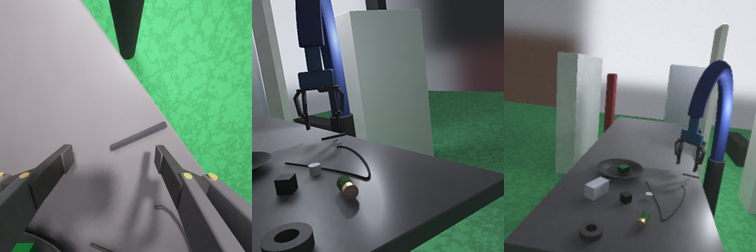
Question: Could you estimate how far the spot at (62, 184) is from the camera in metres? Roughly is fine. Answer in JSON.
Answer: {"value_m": 0.17}

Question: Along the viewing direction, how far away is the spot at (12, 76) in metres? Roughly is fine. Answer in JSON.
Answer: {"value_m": 0.13}

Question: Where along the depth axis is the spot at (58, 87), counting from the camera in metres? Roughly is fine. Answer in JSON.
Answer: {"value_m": 0.13}

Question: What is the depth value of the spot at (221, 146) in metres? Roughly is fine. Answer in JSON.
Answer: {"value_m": 0.83}

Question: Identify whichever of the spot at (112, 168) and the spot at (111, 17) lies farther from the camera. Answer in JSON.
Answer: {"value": "spot at (111, 17)"}

